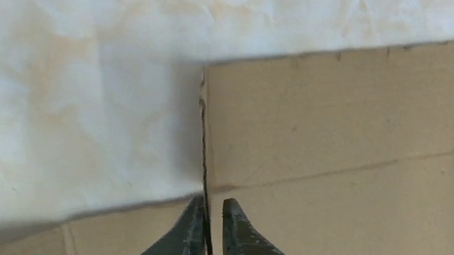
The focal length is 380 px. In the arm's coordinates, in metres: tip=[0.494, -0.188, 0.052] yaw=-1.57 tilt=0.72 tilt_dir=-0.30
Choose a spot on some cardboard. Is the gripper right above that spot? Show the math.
Cardboard: at (375, 160)
Going straight down, the gripper lands at: (203, 188)
Error right in the image ≈ 0.092 m
Error up in the image ≈ 0.007 m
Image right, in the arm's axes = (cos(yaw), sin(yaw)) = (cos(-1.57), sin(-1.57)) = (0.001, -1.000)
Image up, in the arm's axes = (-sin(yaw), cos(yaw)) = (1.000, 0.001)
Move = error right * image right + error up * image up = 0.092 * (0.001, -1.000) + 0.007 * (1.000, 0.001) = (0.007, -0.092) m
Target = tip + move = (0.494, -0.188) + (0.007, -0.092) = (0.501, -0.280) m
Distance to move = sqrt(0.007^2 + (-0.092)^2) = 0.092 m
Lined up (within 0.02 m)? 0.092 >= 0.02, so no
